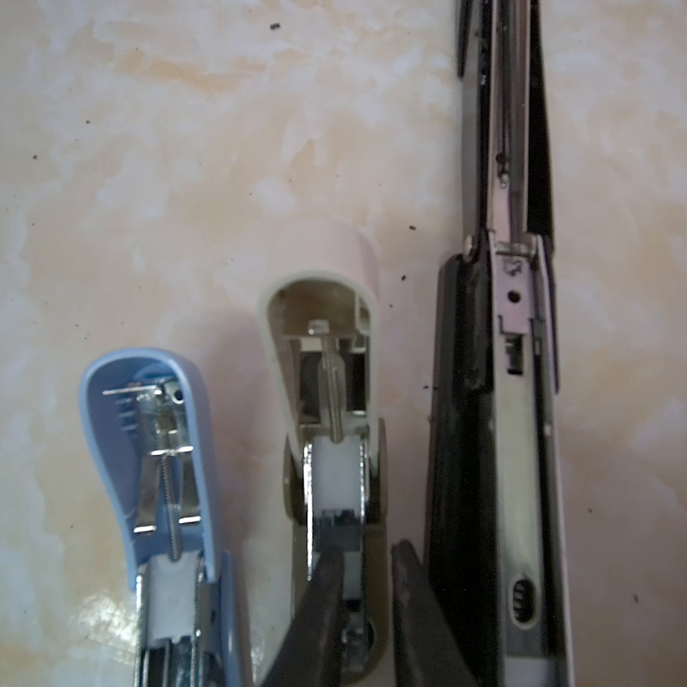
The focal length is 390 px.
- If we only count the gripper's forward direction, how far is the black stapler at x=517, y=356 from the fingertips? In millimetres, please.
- around 29 millimetres
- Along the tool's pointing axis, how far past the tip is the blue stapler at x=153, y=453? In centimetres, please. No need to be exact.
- around 2 centimetres
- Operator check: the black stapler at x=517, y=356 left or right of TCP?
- right
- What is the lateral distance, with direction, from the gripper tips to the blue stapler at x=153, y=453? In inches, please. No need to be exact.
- left by 2 inches
